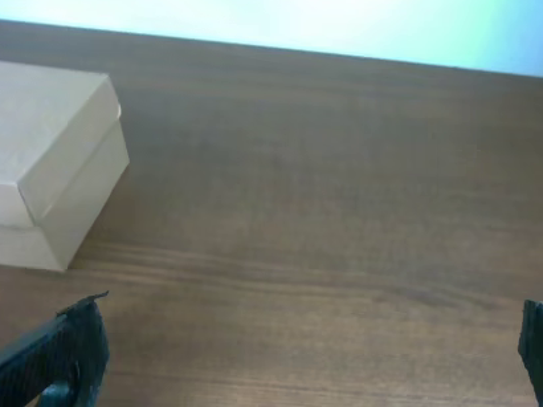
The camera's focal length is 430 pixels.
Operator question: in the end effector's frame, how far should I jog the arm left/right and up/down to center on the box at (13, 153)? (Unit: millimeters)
Left 200 millimetres, down 36 millimetres.
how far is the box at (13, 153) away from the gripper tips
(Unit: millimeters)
Around 274 millimetres.
